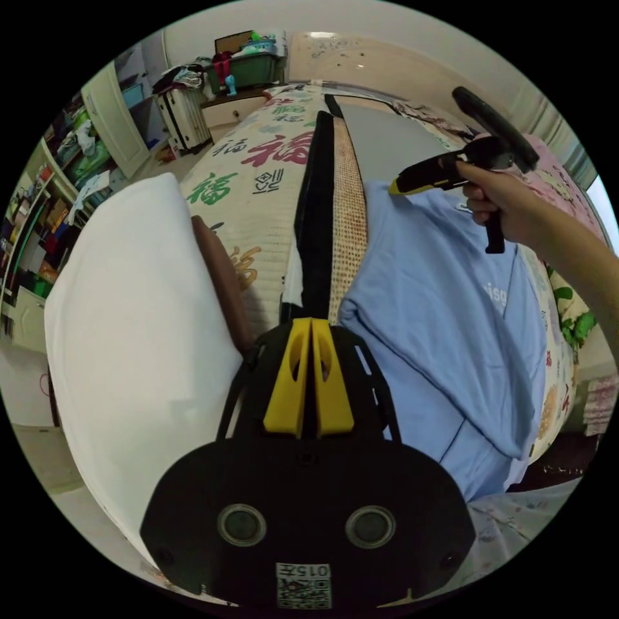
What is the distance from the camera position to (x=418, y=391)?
199 mm

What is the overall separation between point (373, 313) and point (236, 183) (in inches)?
14.43

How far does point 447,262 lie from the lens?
0.251 meters

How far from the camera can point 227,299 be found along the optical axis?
0.133m

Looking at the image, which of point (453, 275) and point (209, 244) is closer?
point (209, 244)

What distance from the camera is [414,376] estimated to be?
20.5 centimetres

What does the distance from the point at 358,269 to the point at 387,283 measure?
4.6 cm

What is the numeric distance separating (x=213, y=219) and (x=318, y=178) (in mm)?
206

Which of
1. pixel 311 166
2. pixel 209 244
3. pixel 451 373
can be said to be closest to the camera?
pixel 209 244

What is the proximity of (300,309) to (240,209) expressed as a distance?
8.65 inches

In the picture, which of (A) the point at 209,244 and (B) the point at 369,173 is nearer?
(A) the point at 209,244

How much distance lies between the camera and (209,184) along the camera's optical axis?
0.303 meters

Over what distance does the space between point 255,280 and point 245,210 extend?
0.148 metres

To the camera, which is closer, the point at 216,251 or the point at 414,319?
the point at 216,251

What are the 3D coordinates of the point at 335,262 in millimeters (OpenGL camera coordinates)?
(34, 72, -240)

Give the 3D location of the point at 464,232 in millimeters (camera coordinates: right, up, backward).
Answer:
(311, 167, -263)

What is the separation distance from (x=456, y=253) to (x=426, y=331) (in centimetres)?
17.6

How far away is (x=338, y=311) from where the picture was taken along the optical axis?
0.223m

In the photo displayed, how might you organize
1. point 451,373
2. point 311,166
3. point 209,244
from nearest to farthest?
point 209,244
point 451,373
point 311,166

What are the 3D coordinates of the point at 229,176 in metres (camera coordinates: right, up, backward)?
(-0.180, 0.309, -0.308)

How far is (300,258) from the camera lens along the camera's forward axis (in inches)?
9.22

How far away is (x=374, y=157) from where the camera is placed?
33.1 centimetres

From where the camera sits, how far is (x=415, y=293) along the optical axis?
235 millimetres
